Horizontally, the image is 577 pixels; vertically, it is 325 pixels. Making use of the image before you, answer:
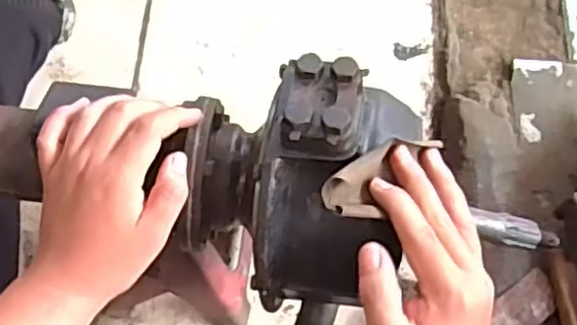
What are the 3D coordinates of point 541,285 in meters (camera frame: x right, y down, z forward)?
(0.283, 0.136, 0.803)

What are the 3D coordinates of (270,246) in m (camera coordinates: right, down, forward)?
(-0.013, 0.058, 0.487)

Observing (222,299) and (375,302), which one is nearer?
(375,302)

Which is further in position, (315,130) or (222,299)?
(222,299)

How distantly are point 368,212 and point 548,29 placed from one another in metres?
0.60

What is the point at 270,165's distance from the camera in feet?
1.55

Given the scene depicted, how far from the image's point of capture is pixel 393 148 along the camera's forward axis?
1.560 ft

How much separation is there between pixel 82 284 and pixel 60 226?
0.04 meters

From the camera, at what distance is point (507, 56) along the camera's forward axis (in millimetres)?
923

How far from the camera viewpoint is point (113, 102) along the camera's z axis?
49.7cm

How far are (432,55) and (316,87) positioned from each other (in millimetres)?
483

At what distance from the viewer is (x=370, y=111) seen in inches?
19.51

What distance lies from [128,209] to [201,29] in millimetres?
508

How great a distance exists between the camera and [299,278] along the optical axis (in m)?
0.50

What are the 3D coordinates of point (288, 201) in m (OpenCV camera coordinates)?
(-0.001, 0.026, 0.480)

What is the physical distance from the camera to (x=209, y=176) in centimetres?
52.7

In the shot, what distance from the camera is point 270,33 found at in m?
0.93

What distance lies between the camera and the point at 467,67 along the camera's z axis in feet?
3.01

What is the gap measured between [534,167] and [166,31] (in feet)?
1.66

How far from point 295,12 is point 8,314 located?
0.61m
